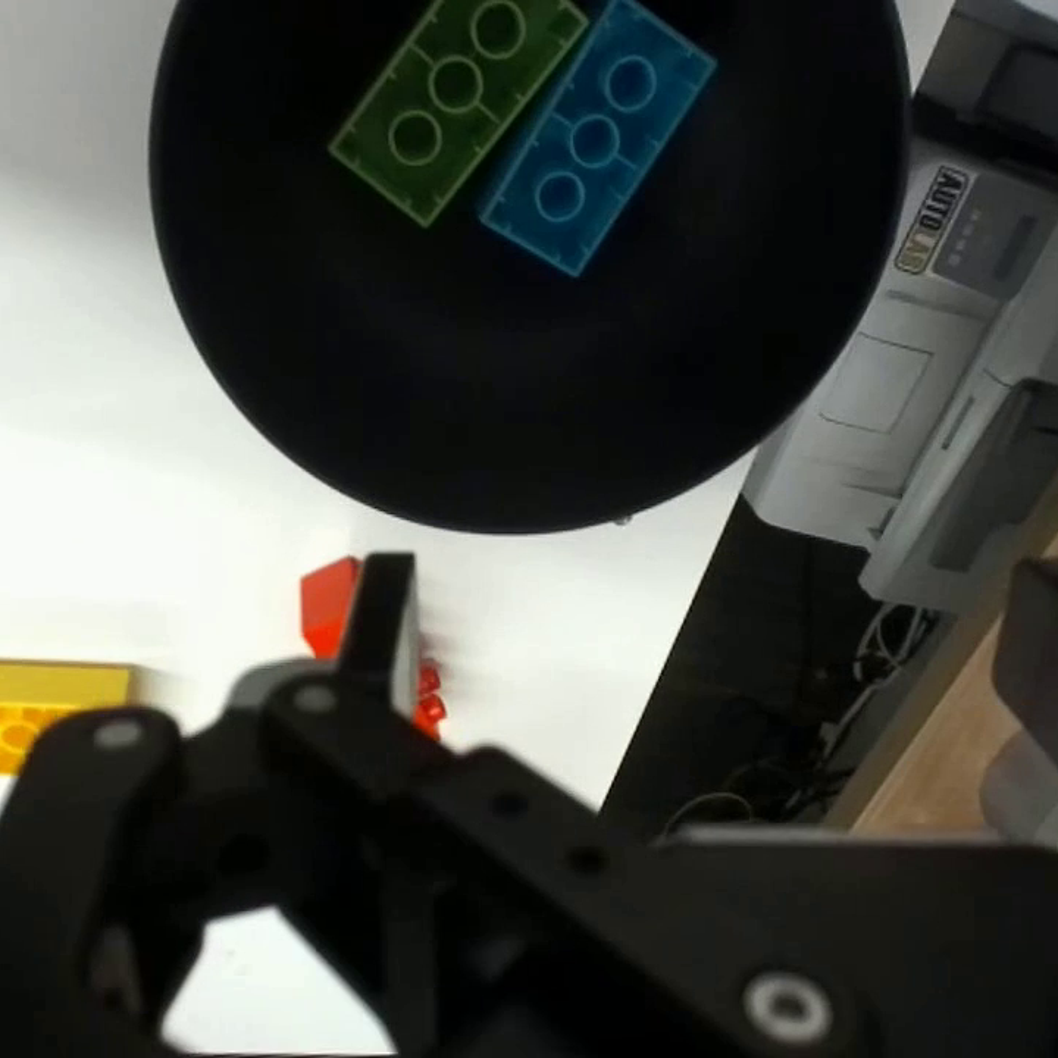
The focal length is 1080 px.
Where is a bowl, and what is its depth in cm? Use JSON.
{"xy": [535, 396], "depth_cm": 31.4}
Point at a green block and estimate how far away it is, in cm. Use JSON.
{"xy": [453, 105], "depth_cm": 26.5}
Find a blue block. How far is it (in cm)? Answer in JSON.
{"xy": [601, 138], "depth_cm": 27.4}
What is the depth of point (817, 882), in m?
0.09
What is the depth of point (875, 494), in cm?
112.0
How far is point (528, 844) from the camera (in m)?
0.09
